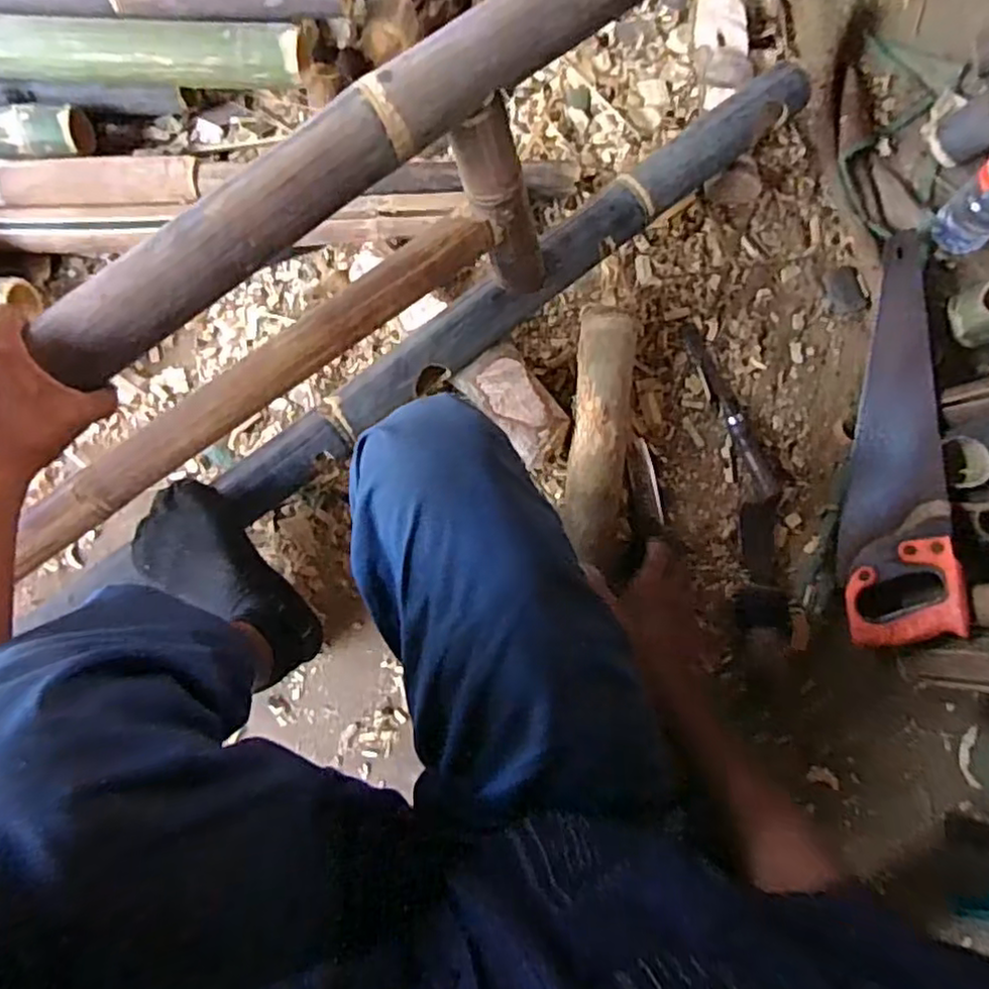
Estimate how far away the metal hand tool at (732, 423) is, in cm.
82.6
